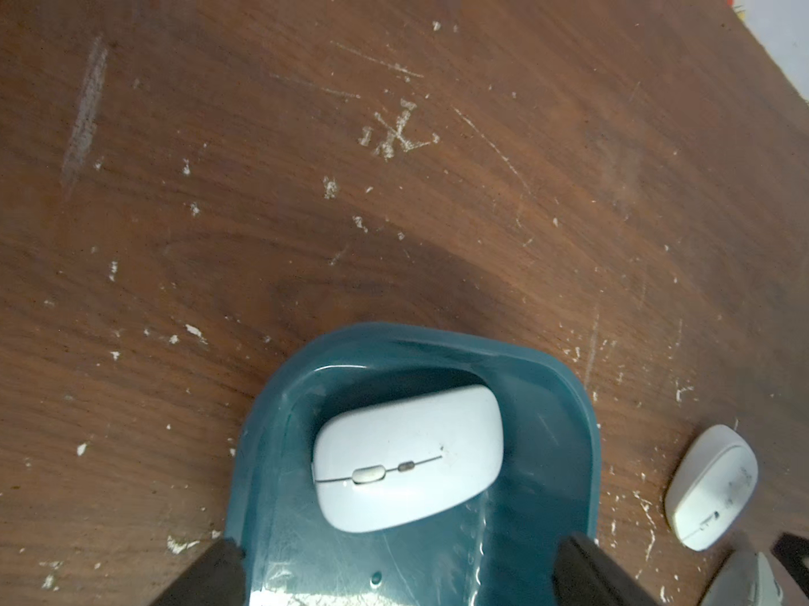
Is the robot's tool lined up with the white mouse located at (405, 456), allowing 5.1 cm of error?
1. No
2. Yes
2.
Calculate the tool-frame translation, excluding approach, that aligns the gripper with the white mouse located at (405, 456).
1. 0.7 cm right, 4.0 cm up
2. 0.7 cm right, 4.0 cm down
2.
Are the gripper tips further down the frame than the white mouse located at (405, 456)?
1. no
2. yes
2.
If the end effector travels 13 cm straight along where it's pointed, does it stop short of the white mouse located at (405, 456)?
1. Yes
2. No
2.
